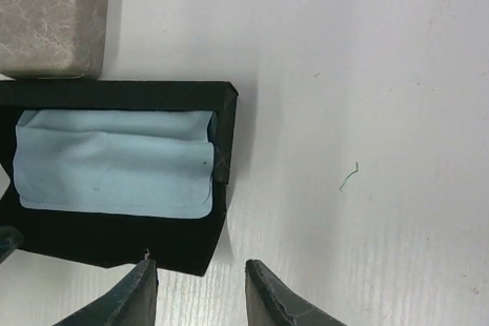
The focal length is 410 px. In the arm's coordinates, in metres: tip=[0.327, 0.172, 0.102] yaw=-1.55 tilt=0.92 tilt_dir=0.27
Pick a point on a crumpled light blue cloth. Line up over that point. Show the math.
Crumpled light blue cloth: pixel (114, 164)
Going straight down, the gripper lands at: (251, 249)
Offset right in the picture ~ -0.086 m
Offset up in the picture ~ 0.052 m
Picture right, in the arm's axes = (cos(yaw), sin(yaw)) = (cos(-1.55), sin(-1.55)) = (0.021, -1.000)
Picture up, in the arm's axes = (-sin(yaw), cos(yaw)) = (1.000, 0.021)
Move = offset right * picture right + offset up * picture up = -0.086 * (0.021, -1.000) + 0.052 * (1.000, 0.021) = (0.050, 0.087) m
Goal = tip + move = (0.327, 0.172) + (0.050, 0.087) = (0.377, 0.259) m
Length of the move = sqrt(0.050**2 + 0.087**2) = 0.100 m
Lined up to begin with (within 0.02 m)? 0.100 >= 0.02, so no
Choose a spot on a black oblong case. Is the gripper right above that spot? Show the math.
Black oblong case: pixel (133, 236)
Going straight down, the gripper lands at: (251, 249)
Offset right in the picture ~ -0.067 m
Offset up in the picture ~ 0.007 m
Picture right, in the arm's axes = (cos(yaw), sin(yaw)) = (cos(-1.55), sin(-1.55)) = (0.021, -1.000)
Picture up, in the arm's axes = (-sin(yaw), cos(yaw)) = (1.000, 0.021)
Move = offset right * picture right + offset up * picture up = -0.067 * (0.021, -1.000) + 0.007 * (1.000, 0.021) = (0.006, 0.067) m
Goal = tip + move = (0.327, 0.172) + (0.006, 0.067) = (0.333, 0.239) m
Length of the move = sqrt(0.006**2 + 0.067**2) = 0.067 m
Lined up (within 0.02 m)? 0.067 >= 0.02, so no
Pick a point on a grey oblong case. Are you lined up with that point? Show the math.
Grey oblong case: pixel (46, 20)
Going straight down, the gripper lands at: (251, 249)
Offset right in the picture ~ -0.112 m
Offset up in the picture ~ 0.131 m
Picture right, in the arm's axes = (cos(yaw), sin(yaw)) = (cos(-1.55), sin(-1.55)) = (0.021, -1.000)
Picture up, in the arm's axes = (-sin(yaw), cos(yaw)) = (1.000, 0.021)
Move = offset right * picture right + offset up * picture up = -0.112 * (0.021, -1.000) + 0.131 * (1.000, 0.021) = (0.129, 0.115) m
Goal = tip + move = (0.327, 0.172) + (0.129, 0.115) = (0.456, 0.287) m
Length of the move = sqrt(0.129**2 + 0.115**2) = 0.173 m
Lined up (within 0.02 m)? 0.173 >= 0.02, so no
